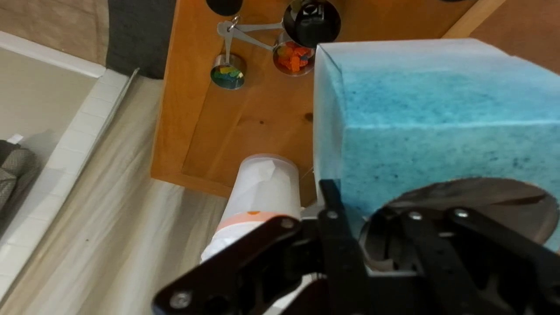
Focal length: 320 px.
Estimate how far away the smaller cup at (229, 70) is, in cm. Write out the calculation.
Actual size ≈ 6.5 cm
Edge pixels: (224, 88), (234, 54)
Size in the image = √((234 - 224)² + (88 - 54)²) = 35 px
Distance from the camera = focal length × actual size / size in the image = 320 × 6.5 / 35 = 59.4 cm
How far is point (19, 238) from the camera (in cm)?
106.4
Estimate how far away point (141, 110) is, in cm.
154.5
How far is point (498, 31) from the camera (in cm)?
49.7
